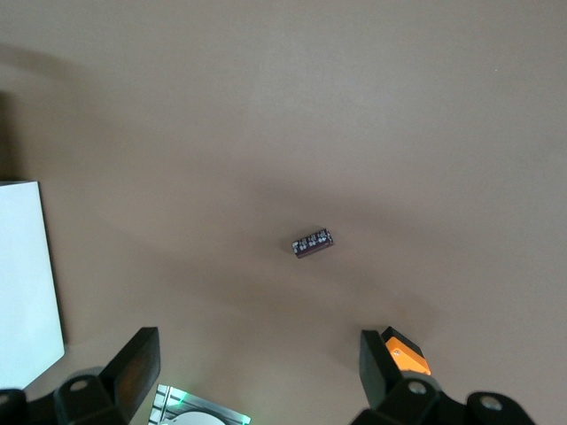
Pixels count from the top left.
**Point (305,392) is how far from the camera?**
From the lens, point (305,392) is about 25.5 inches away.

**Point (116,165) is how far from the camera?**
From the lens, point (116,165) is about 23.1 inches away.

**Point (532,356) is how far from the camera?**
From the lens, point (532,356) is about 22.6 inches away.

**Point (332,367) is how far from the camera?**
From the lens, point (332,367) is about 24.7 inches away.

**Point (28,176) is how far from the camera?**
From the lens, point (28,176) is about 24.2 inches away.

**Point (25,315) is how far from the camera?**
From the lens, point (25,315) is about 23.2 inches away.

